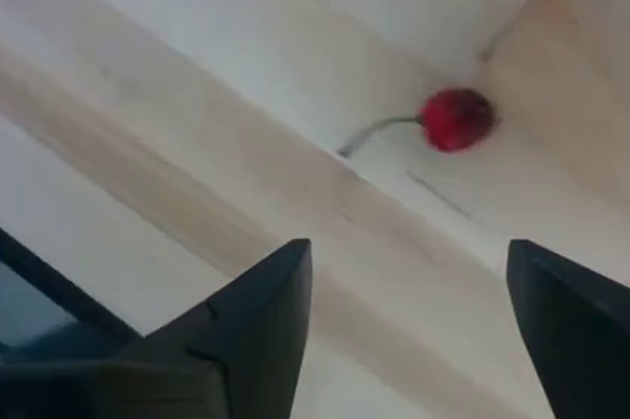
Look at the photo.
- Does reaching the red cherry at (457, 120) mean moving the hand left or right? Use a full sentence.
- The side of the gripper that the red cherry at (457, 120) is on is the right.
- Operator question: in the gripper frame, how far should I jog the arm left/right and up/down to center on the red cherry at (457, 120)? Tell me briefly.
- Go 0.013 meters to the right and 0.022 meters up.
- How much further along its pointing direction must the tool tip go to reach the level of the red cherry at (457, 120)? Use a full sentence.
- The axial distance from the jaws to the red cherry at (457, 120) is 0.043 meters.
